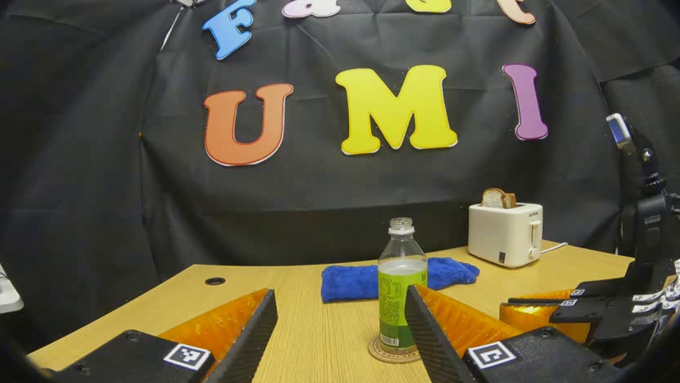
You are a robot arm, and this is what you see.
<question>Calculate the distance from the surface at x=494, y=8 to the surface at x=492, y=145. In mm, please.</question>
<answer>652mm</answer>
<question>how far apart the surface at x=152, y=108 and the surface at x=320, y=258
In mm, please.</question>
<answer>769mm</answer>
<question>I'd like to know how much farther the surface at x=494, y=8 is than the surface at x=439, y=319 from where the camera is. In mm, please.</question>
<answer>503mm</answer>
<question>Where along the depth axis is the surface at x=492, y=145, counting from the camera in mm?</question>
<answer>661mm</answer>
<question>The surface at x=320, y=258 is how far from the camera in mm?</question>
<answer>690mm</answer>
